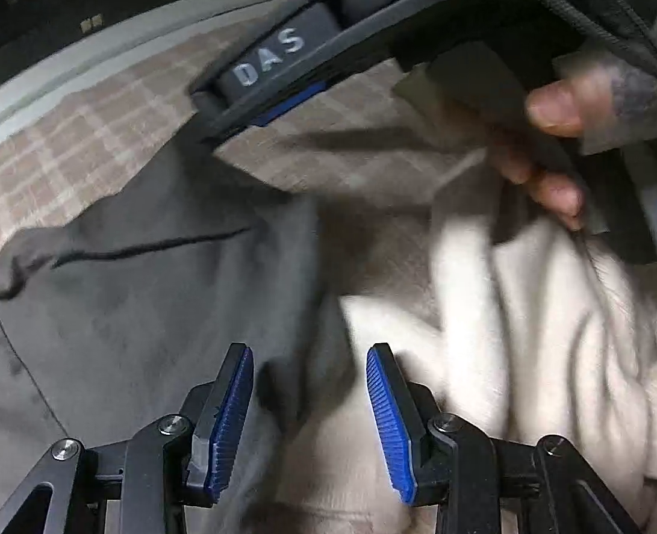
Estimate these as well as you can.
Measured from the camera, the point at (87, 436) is 13.0 centimeters away.
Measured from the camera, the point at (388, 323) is 14.9 centimeters away.
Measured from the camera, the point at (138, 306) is 15.7 centimeters away.
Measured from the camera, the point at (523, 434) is 12.3 centimeters away.
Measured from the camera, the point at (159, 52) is 28.0 centimeters away.
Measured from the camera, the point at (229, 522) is 11.5 centimeters away.
